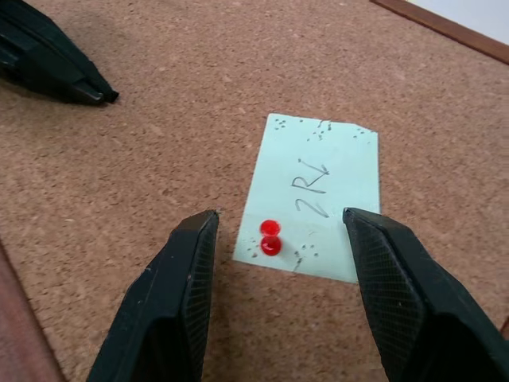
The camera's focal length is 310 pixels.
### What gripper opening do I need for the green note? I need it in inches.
About 2.0 inches.

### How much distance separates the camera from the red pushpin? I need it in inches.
About 4.3 inches.

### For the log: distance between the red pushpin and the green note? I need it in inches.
About 1.2 inches.

